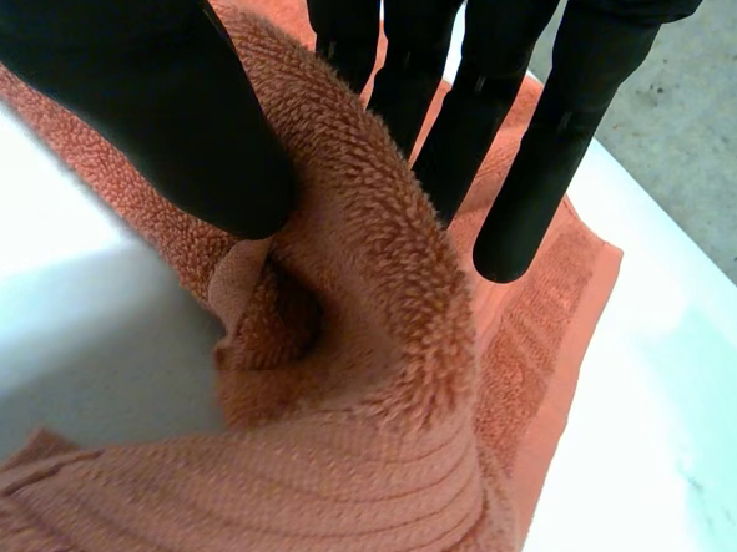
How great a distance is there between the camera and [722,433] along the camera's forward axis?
0.934ft

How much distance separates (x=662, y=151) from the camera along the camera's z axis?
1.771 feet

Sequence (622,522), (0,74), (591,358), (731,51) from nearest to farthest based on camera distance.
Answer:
(0,74), (622,522), (591,358), (731,51)

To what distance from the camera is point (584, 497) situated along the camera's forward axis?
188 mm

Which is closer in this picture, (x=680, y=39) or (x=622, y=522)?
(x=622, y=522)

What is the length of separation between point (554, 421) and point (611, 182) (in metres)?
0.371

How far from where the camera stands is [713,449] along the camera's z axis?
267 millimetres

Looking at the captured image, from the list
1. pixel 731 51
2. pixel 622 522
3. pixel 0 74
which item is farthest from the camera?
pixel 731 51

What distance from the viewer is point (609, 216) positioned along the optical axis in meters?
0.413

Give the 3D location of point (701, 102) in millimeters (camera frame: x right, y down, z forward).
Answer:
(342, -179, 508)

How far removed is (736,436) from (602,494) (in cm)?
15.6

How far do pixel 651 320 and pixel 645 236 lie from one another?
0.477ft

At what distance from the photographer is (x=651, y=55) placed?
0.523 m

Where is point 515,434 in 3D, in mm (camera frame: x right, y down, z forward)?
(54, 59, 184)

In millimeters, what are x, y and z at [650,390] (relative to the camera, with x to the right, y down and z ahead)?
(150, 61, 266)

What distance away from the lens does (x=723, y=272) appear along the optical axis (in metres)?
0.534

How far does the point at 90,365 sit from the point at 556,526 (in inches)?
6.21

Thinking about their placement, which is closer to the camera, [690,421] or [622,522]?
[622,522]

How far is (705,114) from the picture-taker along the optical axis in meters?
0.509

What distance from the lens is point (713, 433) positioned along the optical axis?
0.914 ft

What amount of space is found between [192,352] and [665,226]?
52.3 centimetres

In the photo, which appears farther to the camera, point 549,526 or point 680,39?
point 680,39

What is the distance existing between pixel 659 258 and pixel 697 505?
0.250 m
